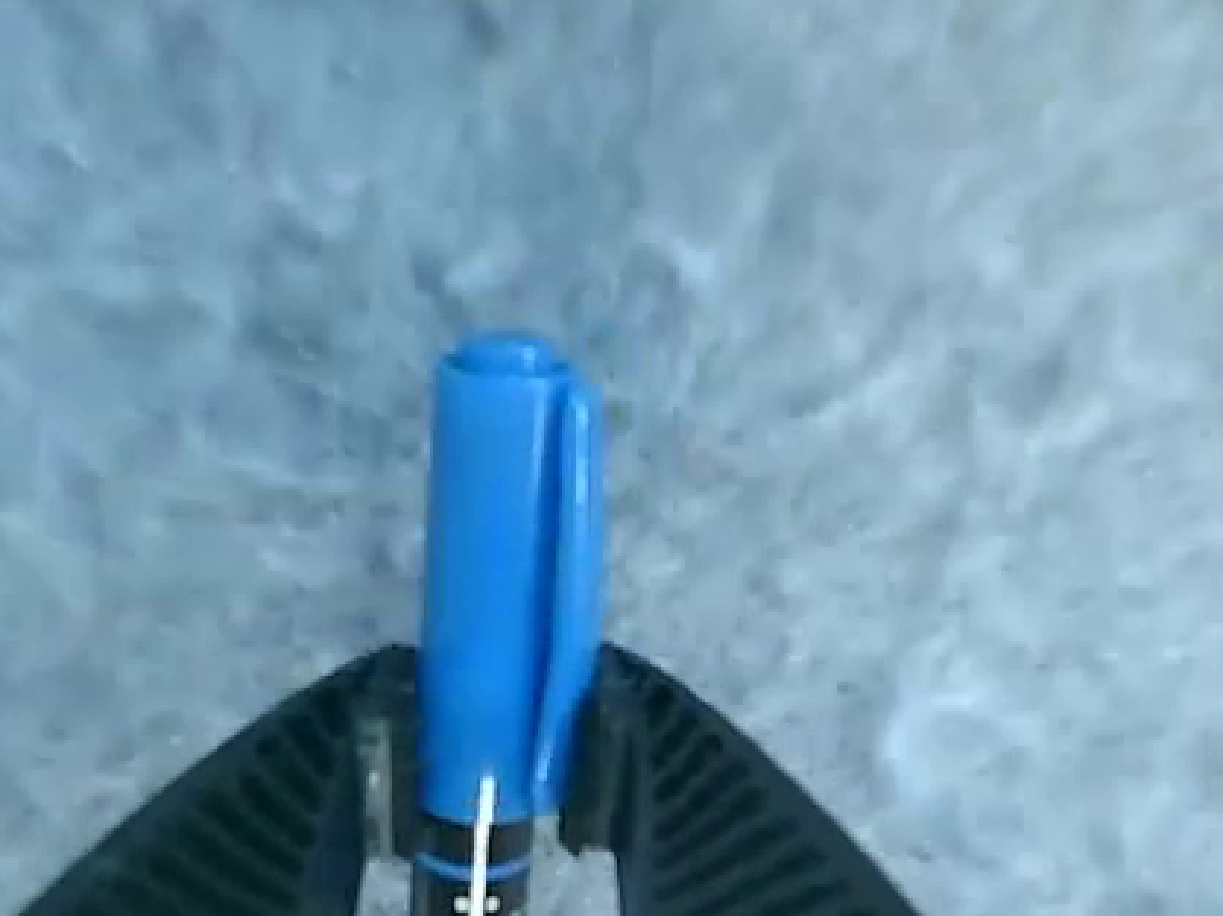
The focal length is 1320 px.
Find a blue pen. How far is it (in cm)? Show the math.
Position in the image: (513, 534)
Opposite edges: (422, 731), (571, 738)
Size in the image = √((571 − 422)² + (738 − 731)²) = 149 px
Real size ≈ 1.4 cm
Depth = focal length × real size / size in the image = 1320 × 1.4 / 149 = 12.4 cm
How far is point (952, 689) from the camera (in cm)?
14.2
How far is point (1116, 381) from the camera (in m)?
0.132
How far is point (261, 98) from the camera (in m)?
0.123
